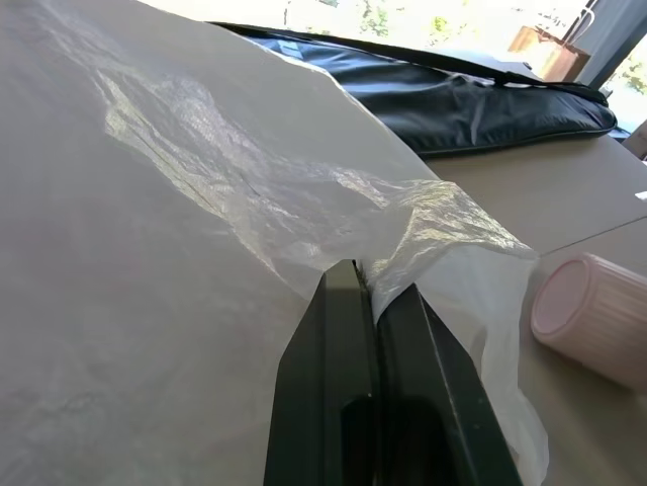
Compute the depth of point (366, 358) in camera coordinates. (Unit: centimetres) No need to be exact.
6 cm
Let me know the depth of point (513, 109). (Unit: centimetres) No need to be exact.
51 cm
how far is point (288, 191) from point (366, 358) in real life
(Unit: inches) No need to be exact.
3 in
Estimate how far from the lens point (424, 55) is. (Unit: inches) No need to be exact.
21 in
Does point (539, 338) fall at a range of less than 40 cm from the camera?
yes
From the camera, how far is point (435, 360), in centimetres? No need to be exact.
6 cm
